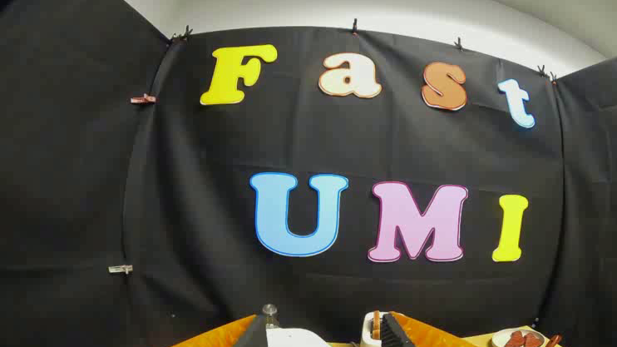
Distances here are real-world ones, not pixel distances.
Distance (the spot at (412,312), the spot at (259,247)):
62.2 cm.
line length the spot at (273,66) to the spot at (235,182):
54.3 cm.
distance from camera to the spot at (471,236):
83.1 cm.
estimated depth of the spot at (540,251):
79.0 cm.
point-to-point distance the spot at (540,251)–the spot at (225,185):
135.5 cm.
